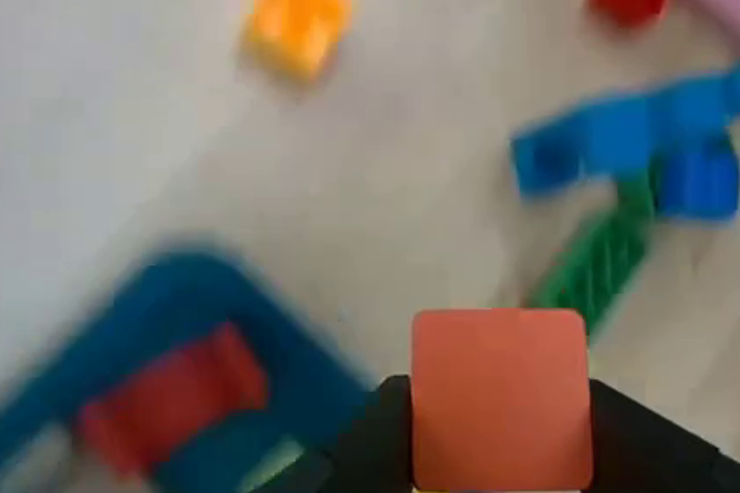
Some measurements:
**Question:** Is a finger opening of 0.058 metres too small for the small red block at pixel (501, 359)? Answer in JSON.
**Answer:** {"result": false}

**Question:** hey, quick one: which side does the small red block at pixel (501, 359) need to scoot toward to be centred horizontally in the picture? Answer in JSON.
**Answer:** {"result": "left"}

